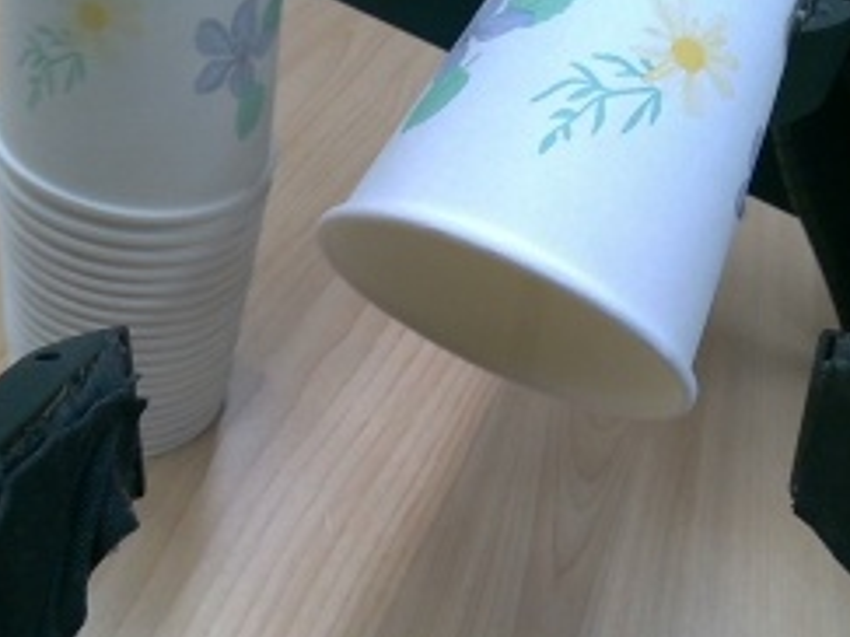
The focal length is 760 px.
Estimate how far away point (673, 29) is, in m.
0.115
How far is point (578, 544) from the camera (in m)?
0.273
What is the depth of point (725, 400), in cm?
35.3
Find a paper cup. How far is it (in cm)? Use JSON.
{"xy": [533, 225], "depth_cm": 10.2}
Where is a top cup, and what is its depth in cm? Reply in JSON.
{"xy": [141, 12], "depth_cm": 14.8}
